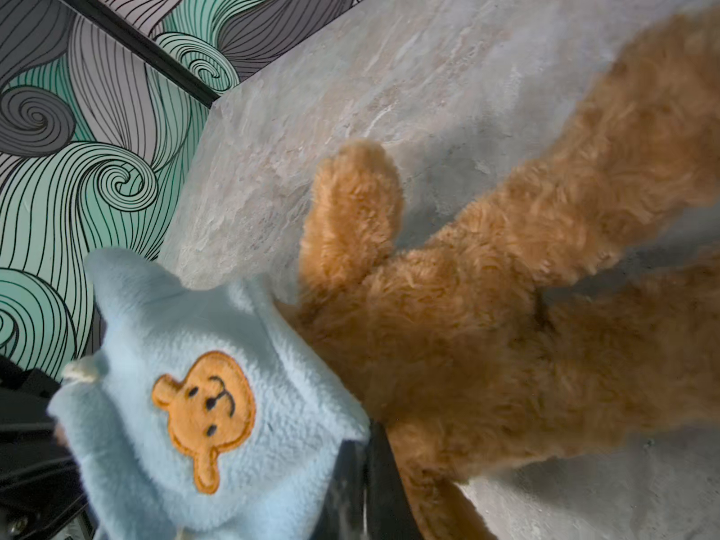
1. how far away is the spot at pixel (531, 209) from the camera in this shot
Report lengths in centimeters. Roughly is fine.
12 cm
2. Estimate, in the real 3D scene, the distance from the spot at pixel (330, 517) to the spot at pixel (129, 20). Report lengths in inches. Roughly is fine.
34 in
